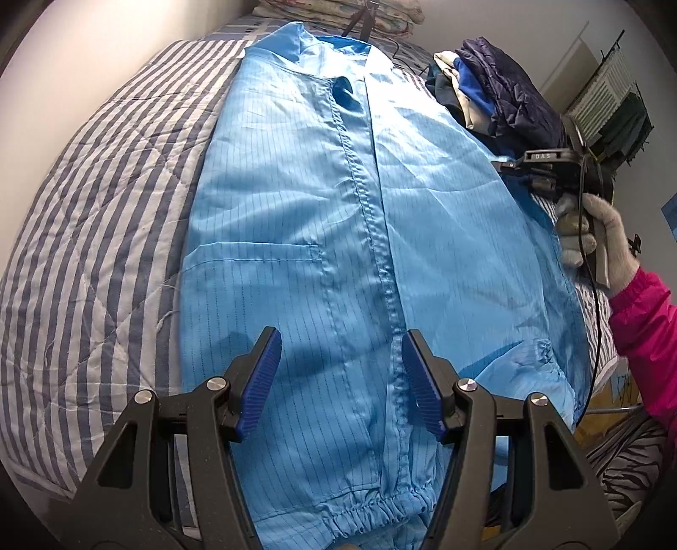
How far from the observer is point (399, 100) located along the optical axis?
352mm

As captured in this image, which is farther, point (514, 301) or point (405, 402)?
point (514, 301)

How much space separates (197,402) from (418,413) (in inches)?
4.93

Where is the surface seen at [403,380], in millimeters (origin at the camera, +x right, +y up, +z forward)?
(41, -68, 147)

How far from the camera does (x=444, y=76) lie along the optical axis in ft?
1.43

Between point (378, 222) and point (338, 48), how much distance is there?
50.3cm

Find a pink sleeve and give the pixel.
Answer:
[647,330]

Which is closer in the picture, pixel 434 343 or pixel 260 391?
pixel 260 391

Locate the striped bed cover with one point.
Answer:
(97,220)

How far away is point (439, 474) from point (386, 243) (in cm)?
17.2

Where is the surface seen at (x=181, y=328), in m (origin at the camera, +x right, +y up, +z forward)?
(-0.089, -0.033, 0.126)

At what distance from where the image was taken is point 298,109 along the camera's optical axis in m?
0.25

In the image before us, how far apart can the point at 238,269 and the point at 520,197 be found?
0.37 metres

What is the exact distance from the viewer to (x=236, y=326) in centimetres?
13.5

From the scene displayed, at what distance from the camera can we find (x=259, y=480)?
10.2 centimetres

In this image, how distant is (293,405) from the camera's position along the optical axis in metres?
0.13

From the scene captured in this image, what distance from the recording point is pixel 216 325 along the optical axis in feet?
0.43

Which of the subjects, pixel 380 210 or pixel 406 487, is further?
pixel 380 210

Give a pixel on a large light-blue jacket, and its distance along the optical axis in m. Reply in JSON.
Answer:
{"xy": [338, 236], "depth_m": 0.189}

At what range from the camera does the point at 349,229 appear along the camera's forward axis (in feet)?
0.64
